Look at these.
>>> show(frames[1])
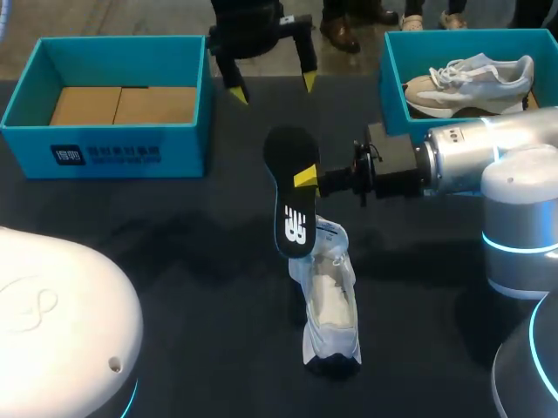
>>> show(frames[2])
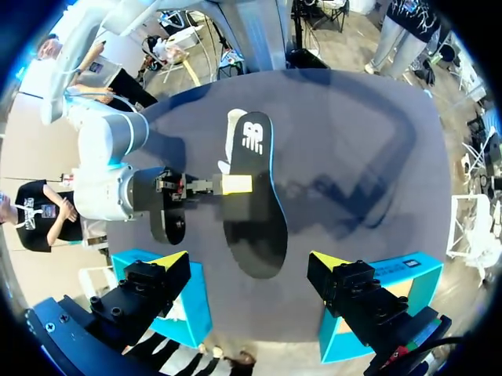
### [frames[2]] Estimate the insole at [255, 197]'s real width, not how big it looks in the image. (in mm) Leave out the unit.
73

